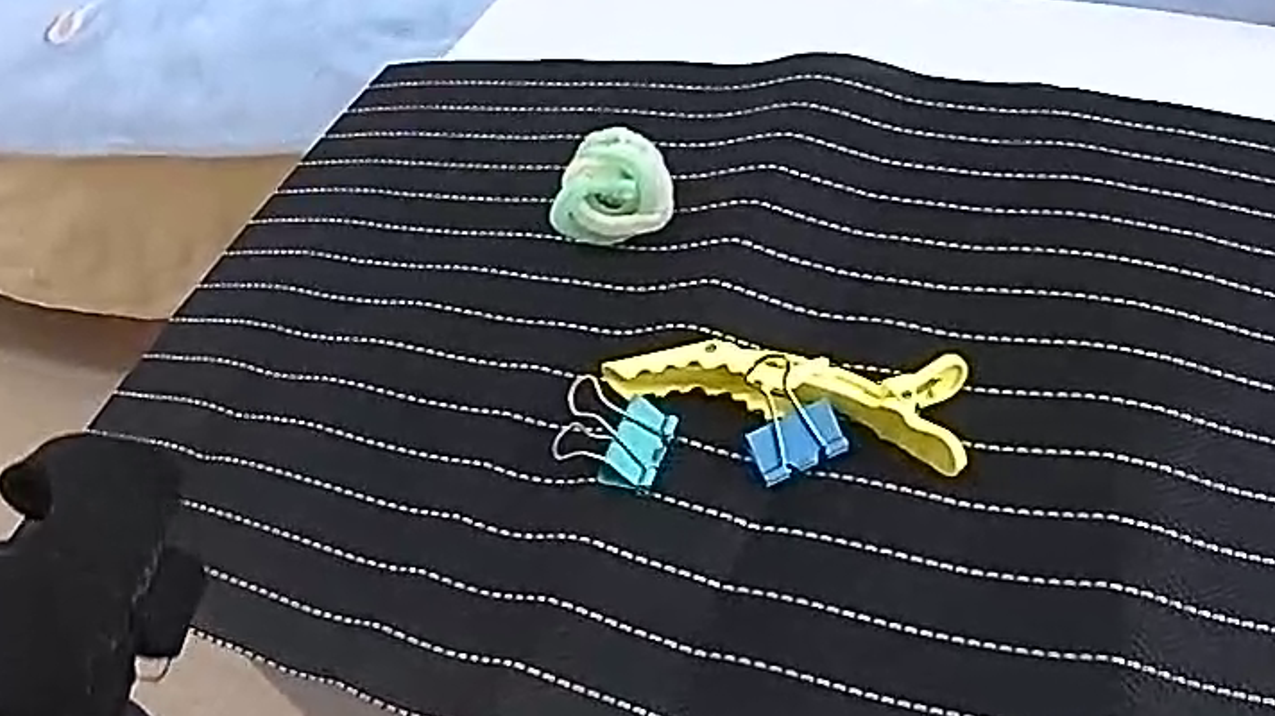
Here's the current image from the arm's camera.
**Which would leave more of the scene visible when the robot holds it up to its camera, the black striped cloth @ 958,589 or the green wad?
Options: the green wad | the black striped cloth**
the green wad

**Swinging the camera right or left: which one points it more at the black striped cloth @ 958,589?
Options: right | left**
right

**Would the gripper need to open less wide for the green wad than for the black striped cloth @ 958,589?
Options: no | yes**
yes

